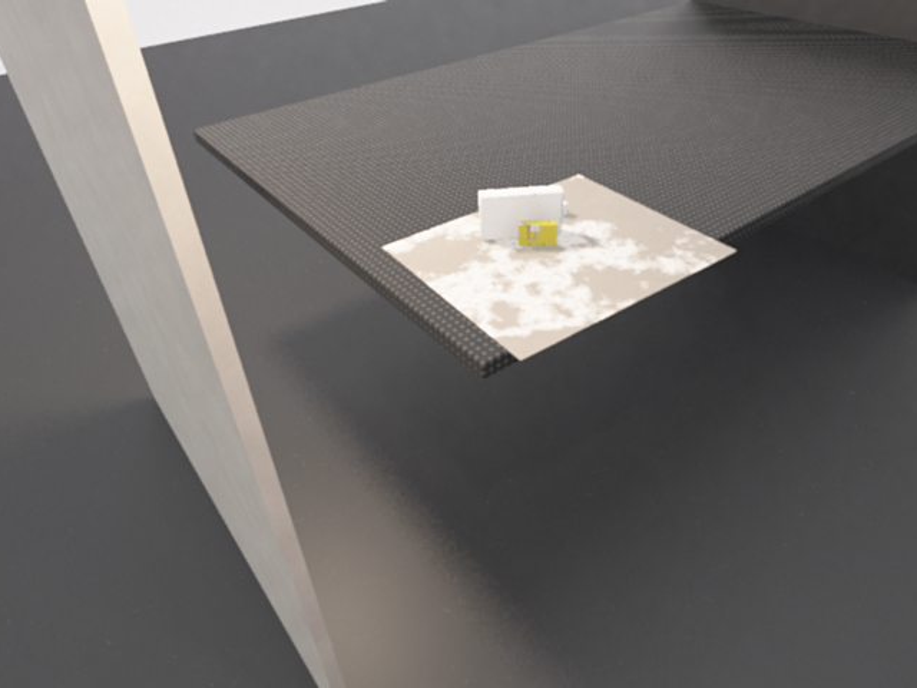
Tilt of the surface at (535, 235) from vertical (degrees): 0
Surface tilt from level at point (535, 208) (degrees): 90
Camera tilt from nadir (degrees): 51
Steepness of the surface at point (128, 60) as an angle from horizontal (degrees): 90
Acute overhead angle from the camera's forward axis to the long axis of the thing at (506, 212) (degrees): 86
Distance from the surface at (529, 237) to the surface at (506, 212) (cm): 5.0
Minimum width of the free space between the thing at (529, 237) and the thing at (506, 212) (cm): 1.1
